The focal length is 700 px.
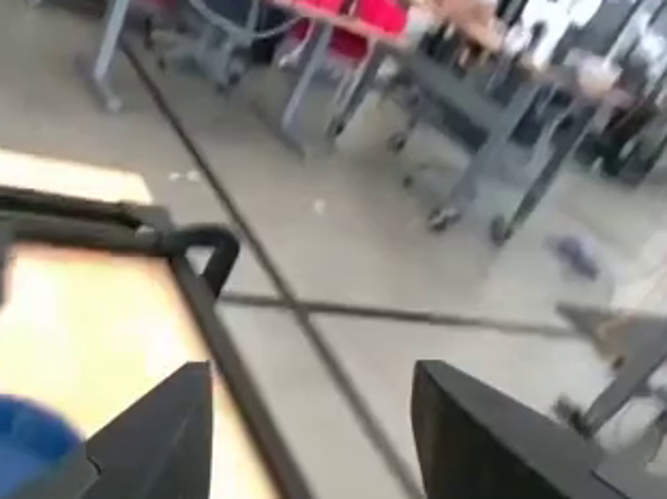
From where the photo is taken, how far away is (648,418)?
290.0 cm

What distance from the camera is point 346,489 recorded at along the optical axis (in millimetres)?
1805

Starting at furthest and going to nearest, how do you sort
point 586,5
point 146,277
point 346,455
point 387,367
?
1. point 586,5
2. point 387,367
3. point 346,455
4. point 146,277

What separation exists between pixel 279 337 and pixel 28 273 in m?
1.67

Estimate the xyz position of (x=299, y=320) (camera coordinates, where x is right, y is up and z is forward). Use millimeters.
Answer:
(-126, -246, 2389)

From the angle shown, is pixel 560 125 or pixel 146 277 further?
pixel 560 125

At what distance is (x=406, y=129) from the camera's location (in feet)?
16.03

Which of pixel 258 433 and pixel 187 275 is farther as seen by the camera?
pixel 187 275

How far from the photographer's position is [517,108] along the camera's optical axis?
3492 millimetres

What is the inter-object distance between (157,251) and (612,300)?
3.75m

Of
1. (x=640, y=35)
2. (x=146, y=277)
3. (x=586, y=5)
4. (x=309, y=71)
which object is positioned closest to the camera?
(x=146, y=277)

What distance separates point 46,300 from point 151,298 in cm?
10.7

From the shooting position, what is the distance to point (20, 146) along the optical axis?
8.163ft

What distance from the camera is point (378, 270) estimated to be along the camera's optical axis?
3007mm

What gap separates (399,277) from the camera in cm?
303.7

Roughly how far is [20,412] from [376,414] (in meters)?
1.76

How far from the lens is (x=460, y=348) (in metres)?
2.75

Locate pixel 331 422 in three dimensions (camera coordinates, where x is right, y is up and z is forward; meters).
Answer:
(-0.012, -0.505, 2.004)

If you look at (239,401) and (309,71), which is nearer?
(239,401)

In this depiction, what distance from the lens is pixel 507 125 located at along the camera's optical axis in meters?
3.52

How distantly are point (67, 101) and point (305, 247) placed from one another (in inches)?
50.42

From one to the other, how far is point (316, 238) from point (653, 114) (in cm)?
349.1

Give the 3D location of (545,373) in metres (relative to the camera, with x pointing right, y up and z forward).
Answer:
(0.849, -0.509, 2.919)
